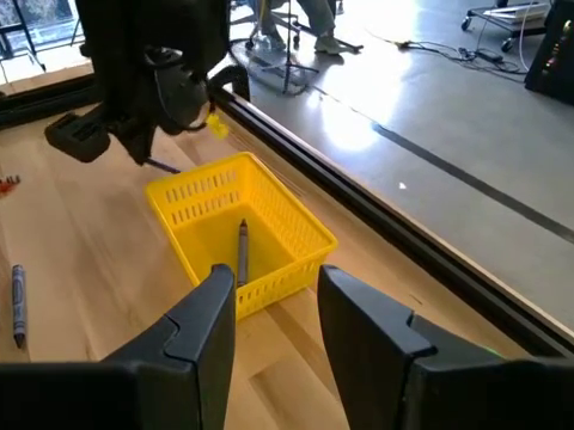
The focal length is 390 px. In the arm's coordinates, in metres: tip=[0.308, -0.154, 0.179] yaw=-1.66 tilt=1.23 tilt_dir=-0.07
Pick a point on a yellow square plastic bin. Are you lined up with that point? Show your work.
Yellow square plastic bin: at (229, 191)
Going straight down, the gripper lands: below the picture
Gap right in the picture ≈ -0.038 m
Gap up in the picture ≈ 0.253 m
Picture right, in the arm's axes = (cos(yaw), sin(yaw)) = (cos(-1.66), sin(-1.66)) = (-0.089, -0.996)
Picture up, in the arm's axes = (-sin(yaw), cos(yaw)) = (0.996, -0.089)
Move = gap right × picture right + gap up × picture up = -0.038 × (-0.089, -0.996) + 0.253 × (0.996, -0.089) = (0.255, 0.015) m
New position = tip + move = (0.308, -0.154) + (0.255, 0.015) = (0.563, -0.139) m
Length of the move = √(0.255² + 0.015²) = 0.255 m
Lined up (within 0.02 m)? 0.255 ≥ 0.02, so no
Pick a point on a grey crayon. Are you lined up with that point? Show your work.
Grey crayon: at (18, 274)
Going straight down, the gripper lands: below the picture
Gap right in the picture ≈ -0.233 m
Gap up in the picture ≈ 0.166 m
Picture right, in the arm's axes = (cos(yaw), sin(yaw)) = (cos(-1.66), sin(-1.66)) = (-0.089, -0.996)
Picture up, in the arm's axes = (-sin(yaw), cos(yaw)) = (0.996, -0.089)
Move = gap right × picture right + gap up × picture up = -0.233 × (-0.089, -0.996) + 0.166 × (0.996, -0.089) = (0.186, 0.217) m
New position = tip + move = (0.308, -0.154) + (0.186, 0.217) = (0.494, 0.063) m
Length of the move = √(0.186² + 0.217²) = 0.286 m
Lined up (within 0.02 m)? 0.286 ≥ 0.02, so no
